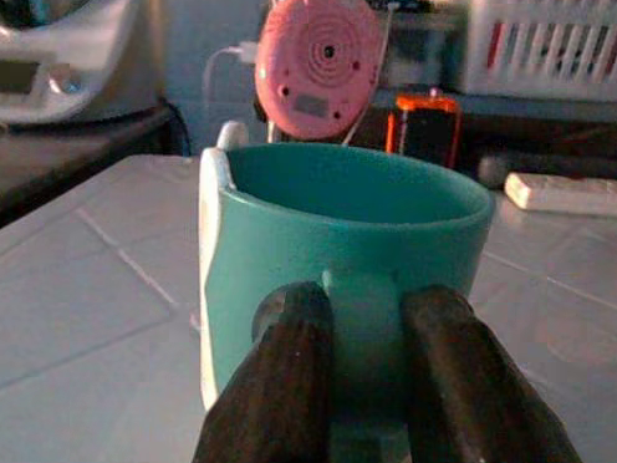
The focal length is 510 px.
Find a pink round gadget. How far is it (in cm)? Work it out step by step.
Location: (332, 59)
Edge pixels: (258, 46), (379, 76)
Size in pixels = √((379 - 258)² + (76 - 46)²) = 125 px
Actual size ≈ 13.0 cm
Depth = focal length · actual size / size in pixels = 510 · 13.0 / 125 = 53.0 cm
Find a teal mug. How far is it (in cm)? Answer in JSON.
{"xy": [345, 258], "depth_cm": 10.4}
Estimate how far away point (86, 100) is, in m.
0.633
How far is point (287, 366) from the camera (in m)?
0.069
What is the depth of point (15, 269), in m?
0.307
